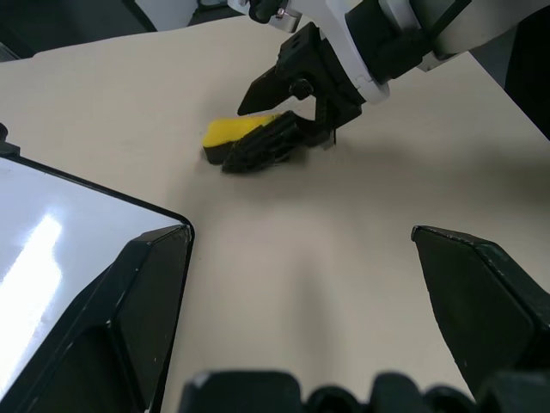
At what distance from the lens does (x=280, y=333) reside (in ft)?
0.61

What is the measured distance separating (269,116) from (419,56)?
0.364 feet

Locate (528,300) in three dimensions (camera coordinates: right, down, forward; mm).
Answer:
(46, 17, 60)

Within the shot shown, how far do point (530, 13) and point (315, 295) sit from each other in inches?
7.29

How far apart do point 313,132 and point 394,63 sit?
6.5 centimetres

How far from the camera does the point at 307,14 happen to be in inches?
7.51

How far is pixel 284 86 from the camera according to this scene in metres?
0.24

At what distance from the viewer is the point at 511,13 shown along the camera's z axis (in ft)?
0.55

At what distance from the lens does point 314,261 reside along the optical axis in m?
0.21

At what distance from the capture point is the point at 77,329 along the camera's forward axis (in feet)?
0.18

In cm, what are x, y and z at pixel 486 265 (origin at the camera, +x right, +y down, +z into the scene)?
(4.4, 1.2, 6.9)

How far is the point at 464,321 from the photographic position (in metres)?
0.07

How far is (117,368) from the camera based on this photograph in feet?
0.20

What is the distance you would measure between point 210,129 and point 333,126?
0.10 meters

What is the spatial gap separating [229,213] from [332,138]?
92 millimetres

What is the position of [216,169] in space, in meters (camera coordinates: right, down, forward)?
(-0.049, -0.032, 0.287)

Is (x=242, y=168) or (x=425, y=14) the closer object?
(x=425, y=14)

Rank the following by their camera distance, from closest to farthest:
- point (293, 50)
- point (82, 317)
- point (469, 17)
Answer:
point (82, 317), point (469, 17), point (293, 50)

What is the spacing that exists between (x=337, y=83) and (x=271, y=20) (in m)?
0.06

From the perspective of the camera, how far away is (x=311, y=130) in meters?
0.23

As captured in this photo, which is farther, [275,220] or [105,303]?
[275,220]

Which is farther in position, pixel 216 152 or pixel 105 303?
pixel 216 152

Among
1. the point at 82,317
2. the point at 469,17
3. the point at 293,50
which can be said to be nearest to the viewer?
the point at 82,317
